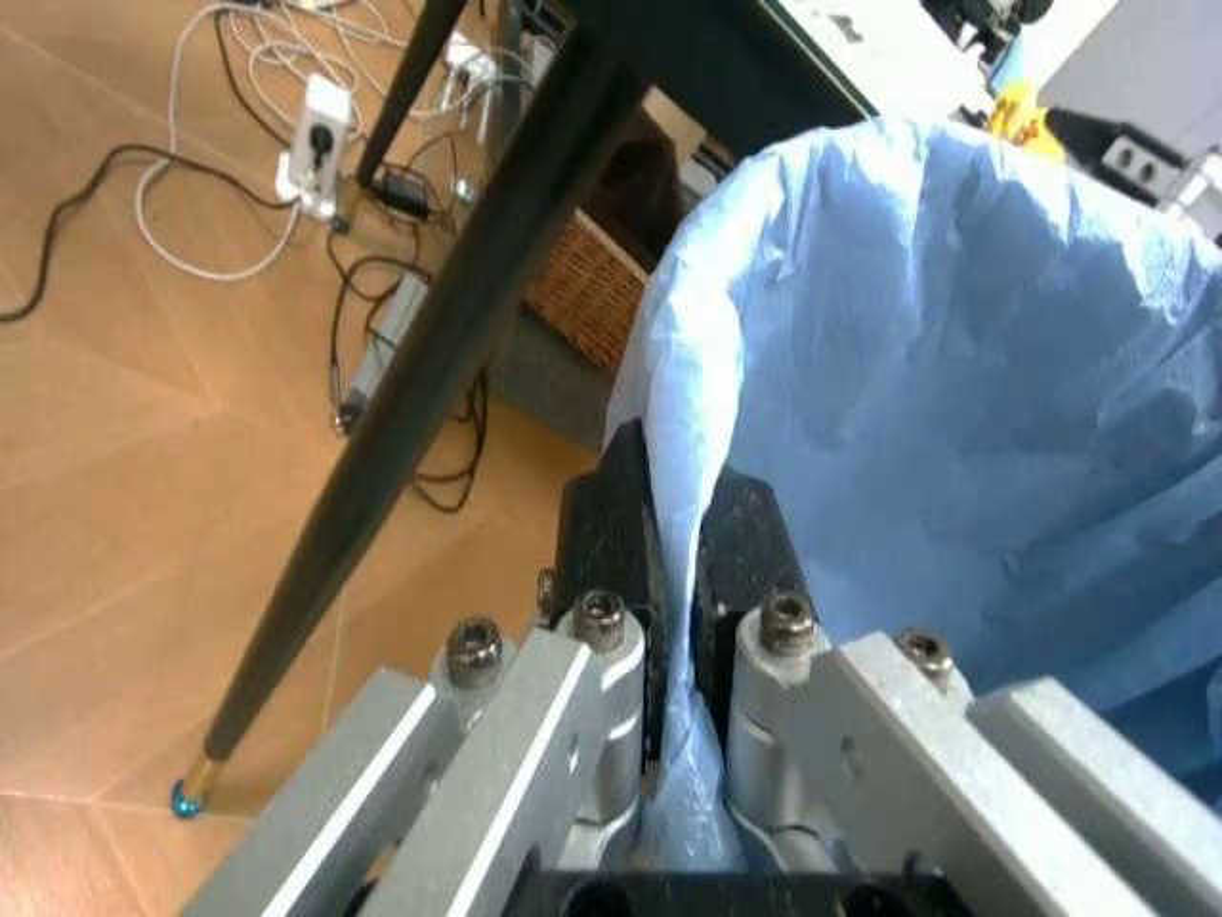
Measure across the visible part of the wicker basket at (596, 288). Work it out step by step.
True span ≈ 17.5 cm
Opposite edges: (560, 331), (626, 255)
Span in the image = √((626 - 560)² + (331 - 255)²) = 101 px
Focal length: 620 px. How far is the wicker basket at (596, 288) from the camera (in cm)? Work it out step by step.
Distance from the camera = focal length × true span / span in the image = 620 × 17.5 / 101 = 107.4 cm
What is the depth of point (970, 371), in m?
0.188
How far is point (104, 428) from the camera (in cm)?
74.4
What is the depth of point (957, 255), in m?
0.172
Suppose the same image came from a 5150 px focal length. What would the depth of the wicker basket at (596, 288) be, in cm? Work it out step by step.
Distance from the camera = focal length × true span / span in the image = 5150 × 17.5 / 101 = 892.3 cm
